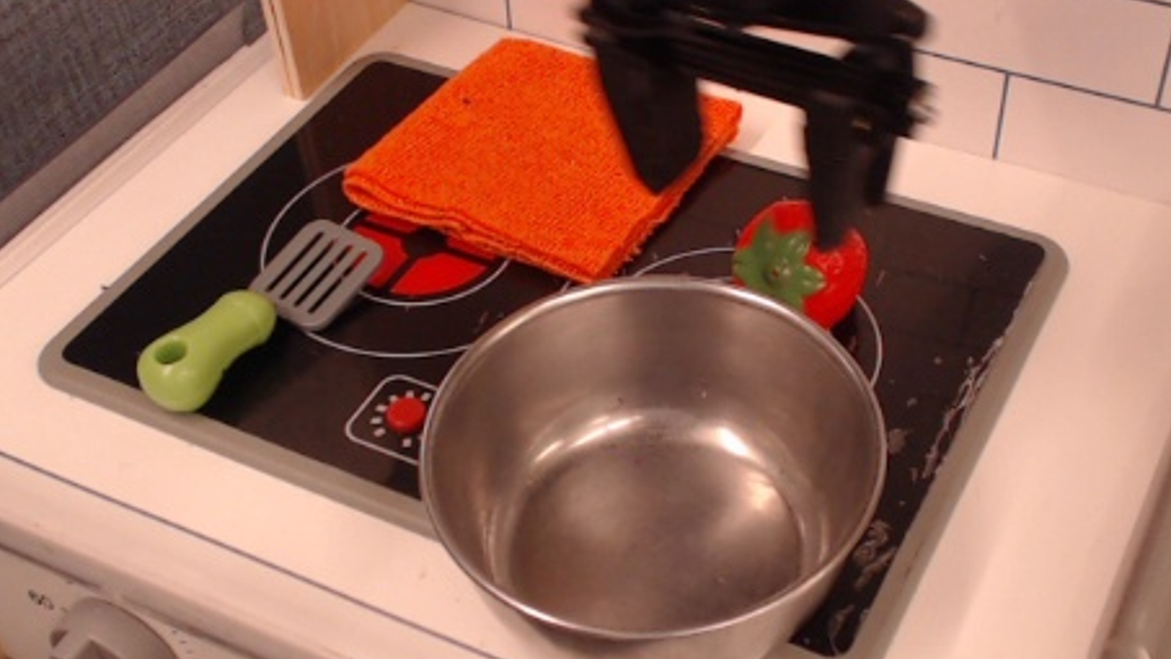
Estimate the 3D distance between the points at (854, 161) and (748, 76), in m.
0.04
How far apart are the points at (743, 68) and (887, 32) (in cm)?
4.8
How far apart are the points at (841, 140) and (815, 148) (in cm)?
0.9
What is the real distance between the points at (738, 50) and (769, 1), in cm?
2.3
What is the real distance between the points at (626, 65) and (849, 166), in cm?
6.7
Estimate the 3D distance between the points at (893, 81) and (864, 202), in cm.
4.7
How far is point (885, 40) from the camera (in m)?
0.36
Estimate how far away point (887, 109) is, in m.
0.37
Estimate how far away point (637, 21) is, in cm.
40.8
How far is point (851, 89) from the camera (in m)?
0.37
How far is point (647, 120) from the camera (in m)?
0.42
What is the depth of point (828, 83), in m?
0.37
